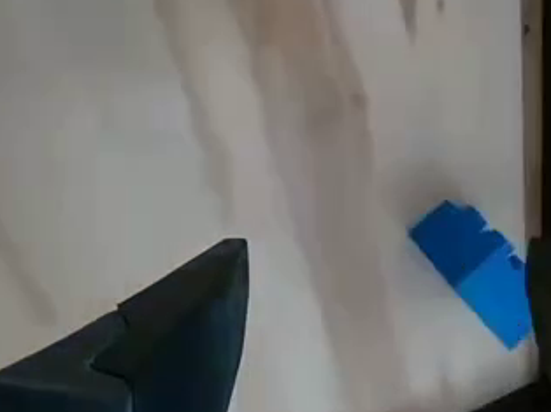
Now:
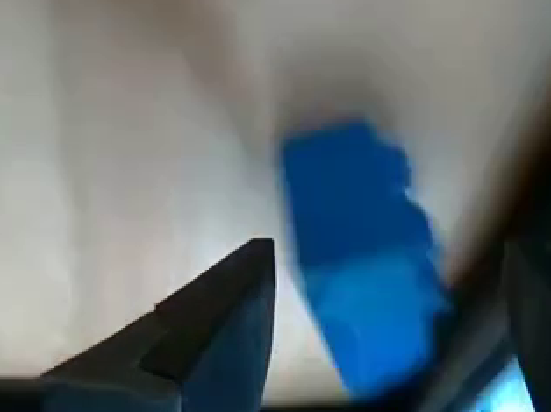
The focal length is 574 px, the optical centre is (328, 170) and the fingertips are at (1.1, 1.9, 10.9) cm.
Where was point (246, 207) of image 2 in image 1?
[411, 280]
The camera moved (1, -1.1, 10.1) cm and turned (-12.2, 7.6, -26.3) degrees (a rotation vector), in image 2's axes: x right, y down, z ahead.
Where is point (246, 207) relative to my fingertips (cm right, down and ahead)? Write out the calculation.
Same point in image 1: (411, 280)
Lens distortion: small
Without the rotation = (411, 280) rotated by (12.2, -7.6, 26.3) degrees = (307, 168)
Disparity in x = 307 - 246 = 61 px
Pixels from centre = 307 - 328 = -21 px
Depth = (focal length * move right - pixels from centre * move ahead) / disparity = (574 * 1 - (-21) * 10.1) / 61 = (574 - (-212.1)) / 61 = 786.1 / 61 = 12.9 cm
Right of the camera = (x - centre x) * depth / focal length = (246 - 328) * 12.9 / 574 = -1.8 cm
Down from the camera = (y - centre y) * depth / focal length = (207 - 170) * 12.9 / 574 = 0.8 cm
Offset = (right, down, depth) - fingertips = (-1.8, 0.8, 12.9) - (1.1, 1.9, 10.9) = (-2.9, -1.1, 2.0) cm
Would closing now pinch that exact spot? no
